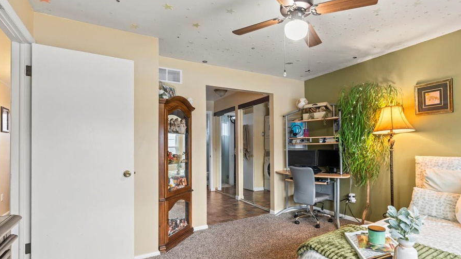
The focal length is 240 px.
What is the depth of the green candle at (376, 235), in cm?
154.4
